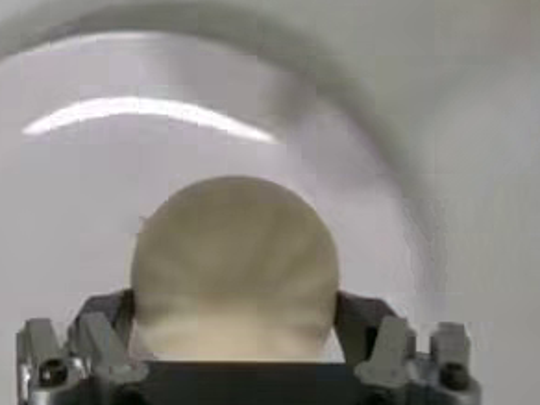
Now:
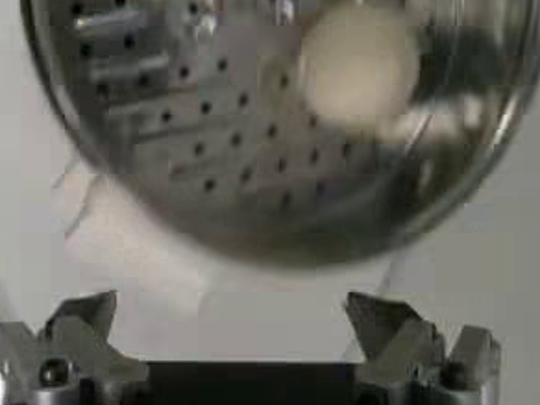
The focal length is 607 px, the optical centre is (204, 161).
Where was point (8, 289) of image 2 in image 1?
[426, 160]
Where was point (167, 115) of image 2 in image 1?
out of view
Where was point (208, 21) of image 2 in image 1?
out of view
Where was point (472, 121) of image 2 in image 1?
out of view
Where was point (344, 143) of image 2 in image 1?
out of view
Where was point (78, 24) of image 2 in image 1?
out of view
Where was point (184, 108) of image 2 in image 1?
out of view
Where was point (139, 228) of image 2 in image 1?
out of view
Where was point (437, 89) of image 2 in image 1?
out of view
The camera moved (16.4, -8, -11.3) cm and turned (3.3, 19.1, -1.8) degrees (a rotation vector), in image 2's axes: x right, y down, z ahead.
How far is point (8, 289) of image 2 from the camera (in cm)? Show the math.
In image 1: (426, 160)
Lens distortion: small
Corrected for the turn = (426, 160) rotated by (-3.3, -19.1, 1.8) degrees = (214, 198)
Disparity in x = 214 - 8 = 206 px
Pixels from centre = 214 - 204 = 10 px
Depth = (focal length * move right - pixels from centre * move ahead) / disparity = (607 * 16.4 - 10 * (-11.3)) / 206 = (9954.8 - (-113)) / 206 = 10067.8 / 206 = 48.9 cm
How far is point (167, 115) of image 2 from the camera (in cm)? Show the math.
In image 1: out of view, so can't triangulate
Depth by eye ≈ 35.7 cm
